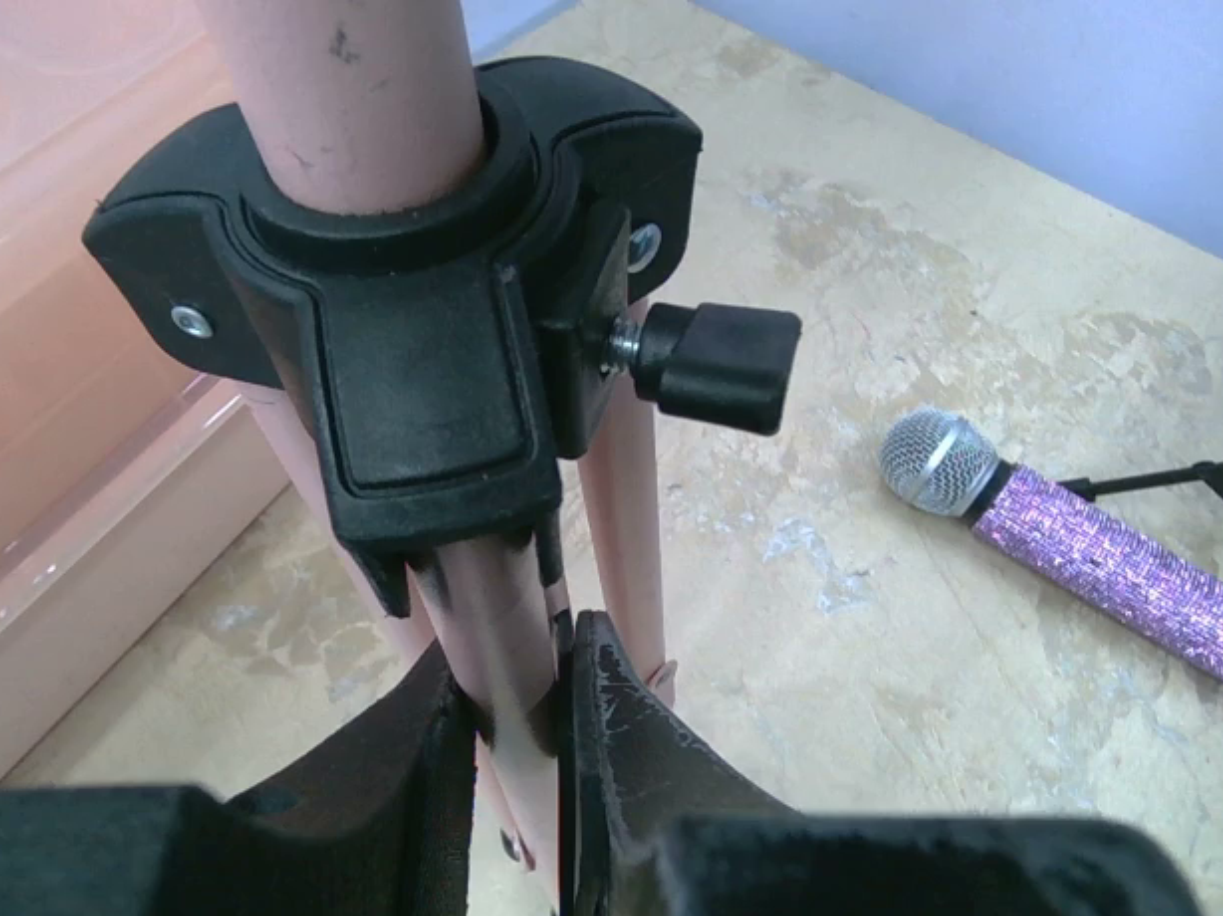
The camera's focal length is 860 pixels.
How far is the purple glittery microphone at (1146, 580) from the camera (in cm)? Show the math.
Physical span: about 3.9 cm
Edges: (1122, 622), (1165, 548)
Apparent span = sqrt((1165 - 1122)^2 + (622 - 548)^2) = 86 px
Depth = focal length * physical span / apparent span = 860 * 3.9 / 86 = 39.0 cm
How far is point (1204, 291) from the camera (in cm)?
52.0
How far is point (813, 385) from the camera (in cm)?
49.0
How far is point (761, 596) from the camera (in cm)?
42.4
